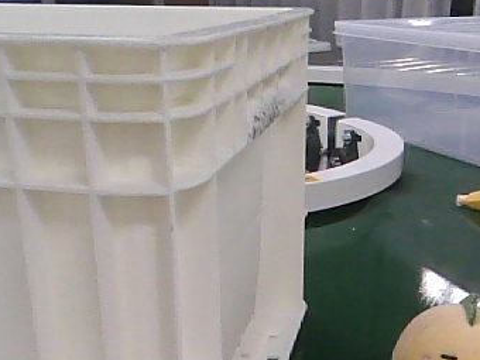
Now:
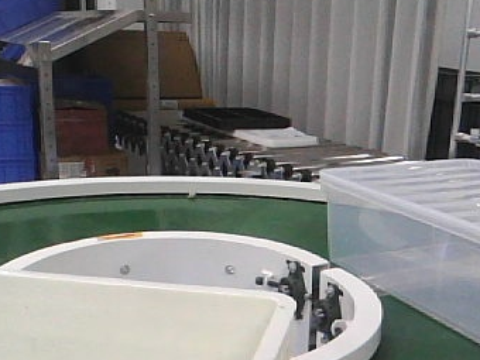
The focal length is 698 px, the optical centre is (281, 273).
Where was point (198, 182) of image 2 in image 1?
hidden
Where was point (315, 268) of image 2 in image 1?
[331, 119]
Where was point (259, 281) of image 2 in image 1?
hidden
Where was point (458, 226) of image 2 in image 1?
out of view
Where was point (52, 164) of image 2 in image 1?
hidden
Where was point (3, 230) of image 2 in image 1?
hidden
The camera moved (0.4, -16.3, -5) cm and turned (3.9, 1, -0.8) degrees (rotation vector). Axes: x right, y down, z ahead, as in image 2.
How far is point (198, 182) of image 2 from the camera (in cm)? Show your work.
In image 1: hidden, so can't triangulate
Depth by eye ≈ 185.8 cm
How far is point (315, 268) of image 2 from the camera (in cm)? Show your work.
In image 1: (331, 119)
Lens distortion: small
Without the rotation = (331, 119) rotated by (-3.9, -1, 0.8) degrees = (320, 169)
Shift in y = 169 - 268 = -99 px
Pixels from centre = 169 - 273 = -104 px
Depth = (focal length × move down - pixels from centre × move ahead) / shift = (698 × (-16.3) - (-104) × (-5)) / (-99) = (-11377.4 - 520) / (-99) = -11897.4 / (-99) = 120.2 cm
